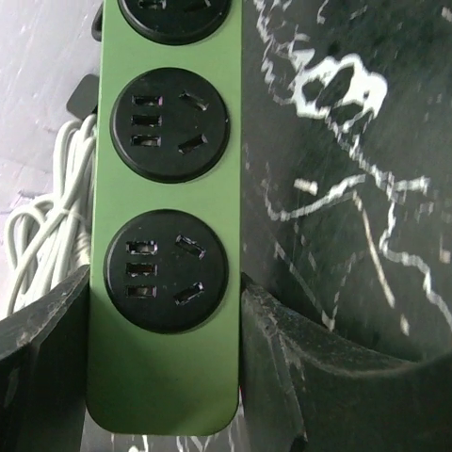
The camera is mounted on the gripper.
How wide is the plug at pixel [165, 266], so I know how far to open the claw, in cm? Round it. 3
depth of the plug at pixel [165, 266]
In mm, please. 114
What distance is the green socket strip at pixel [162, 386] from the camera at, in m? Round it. 0.12
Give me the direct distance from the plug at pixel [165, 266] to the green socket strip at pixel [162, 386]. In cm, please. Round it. 3
